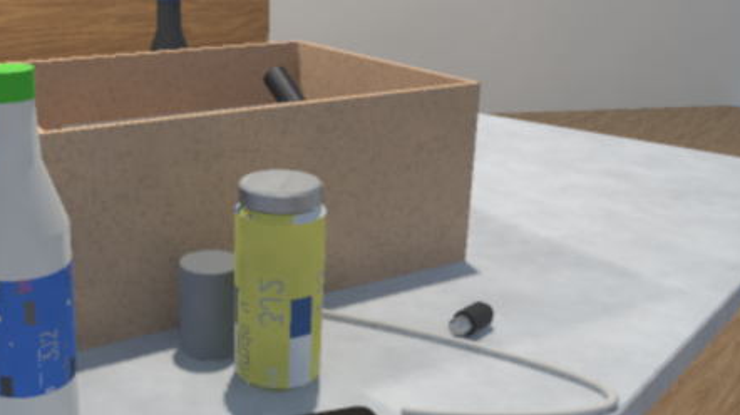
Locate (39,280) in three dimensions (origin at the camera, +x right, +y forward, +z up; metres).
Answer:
(-0.187, 0.467, -0.042)

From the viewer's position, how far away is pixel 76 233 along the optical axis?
1.938 feet

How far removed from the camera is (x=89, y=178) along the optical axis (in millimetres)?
585

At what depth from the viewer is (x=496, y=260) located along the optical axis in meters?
0.846

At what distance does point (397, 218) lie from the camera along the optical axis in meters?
0.773

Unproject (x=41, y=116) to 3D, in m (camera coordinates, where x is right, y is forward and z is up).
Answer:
(-0.337, 0.839, 0.093)

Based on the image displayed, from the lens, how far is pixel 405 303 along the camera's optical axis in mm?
740

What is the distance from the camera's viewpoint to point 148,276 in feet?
2.090

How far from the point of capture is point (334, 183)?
2.358 ft

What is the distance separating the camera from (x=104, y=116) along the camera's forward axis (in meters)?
0.882

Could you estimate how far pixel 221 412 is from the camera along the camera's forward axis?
56.1 centimetres
